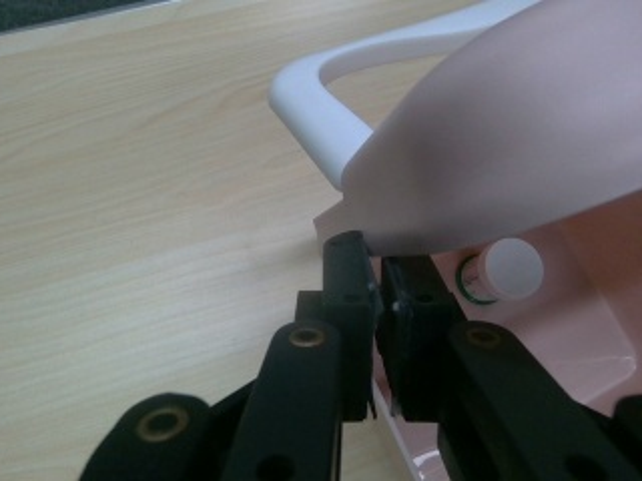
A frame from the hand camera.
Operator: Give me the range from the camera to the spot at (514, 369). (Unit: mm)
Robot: 65 mm
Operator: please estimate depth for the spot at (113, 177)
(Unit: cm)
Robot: 33.9 cm
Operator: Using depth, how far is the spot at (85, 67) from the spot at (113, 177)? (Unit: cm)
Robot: 10.3 cm
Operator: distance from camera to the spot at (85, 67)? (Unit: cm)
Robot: 36.1 cm
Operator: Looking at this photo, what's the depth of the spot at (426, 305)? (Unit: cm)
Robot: 7.8 cm
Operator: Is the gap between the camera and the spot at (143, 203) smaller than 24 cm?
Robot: no
